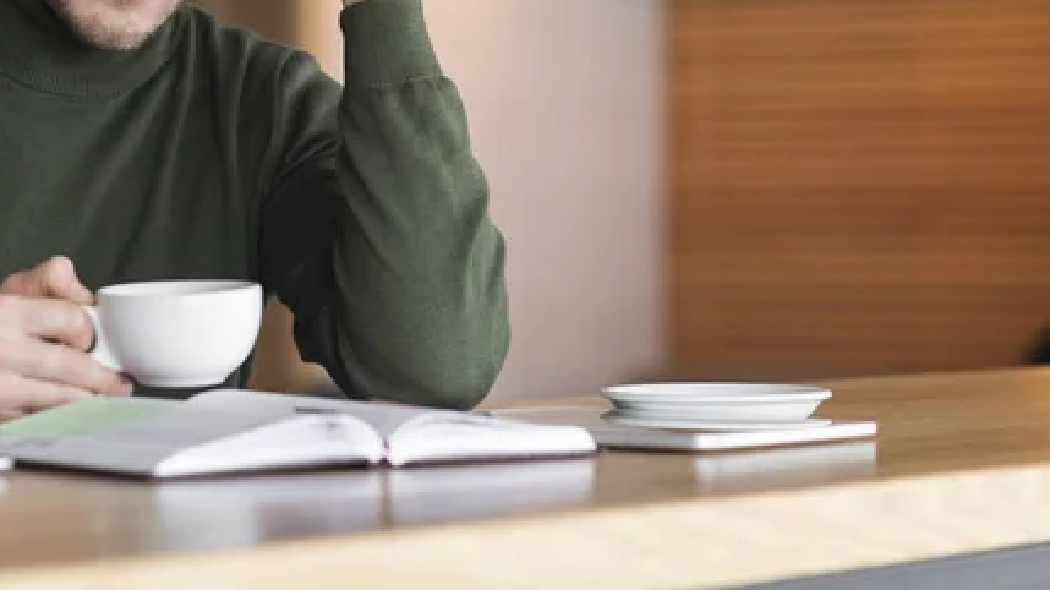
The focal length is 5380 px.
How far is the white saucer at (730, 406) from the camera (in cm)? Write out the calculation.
Endpoints: (604, 396), (830, 396)
Real size ≈ 13.4 cm
Size in pixels = 830 − 604 = 226 px
Depth = focal length × real size ÷ size in pixels = 5380 × 13.4 ÷ 226 = 319.0 cm
